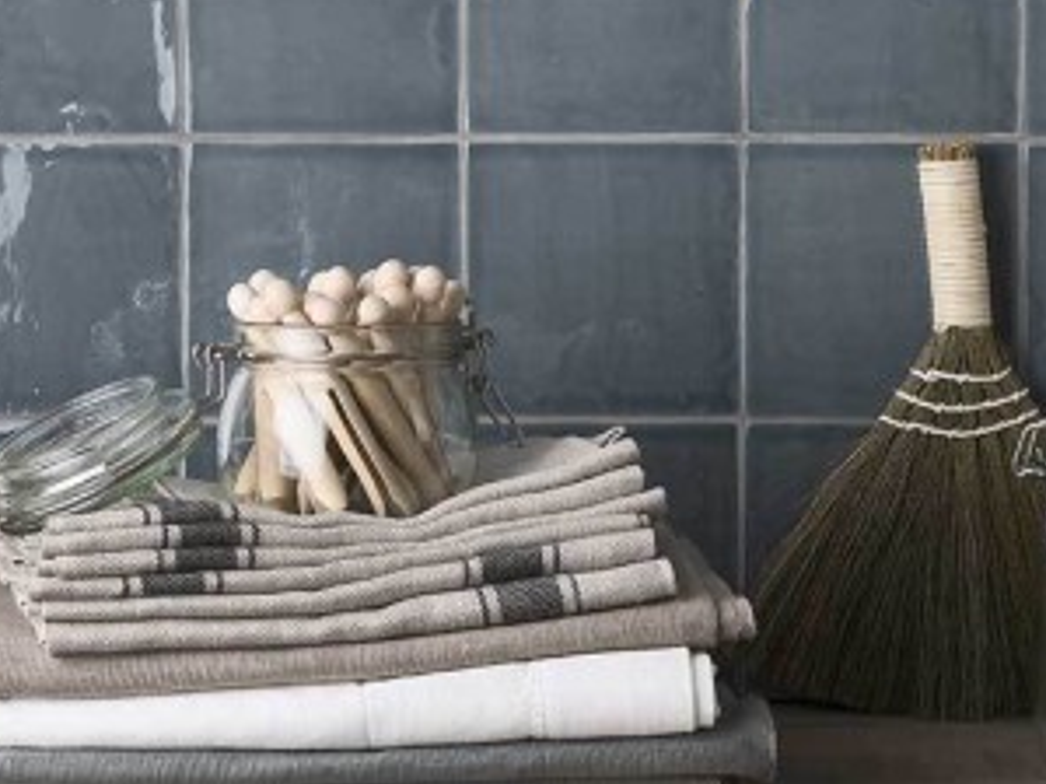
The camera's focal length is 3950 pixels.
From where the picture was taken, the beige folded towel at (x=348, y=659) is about 160 cm away.
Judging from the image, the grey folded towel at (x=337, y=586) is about 25 cm long.
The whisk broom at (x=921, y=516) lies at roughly 185 cm from the camera.
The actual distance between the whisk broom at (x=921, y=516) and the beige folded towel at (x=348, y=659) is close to 35 cm.
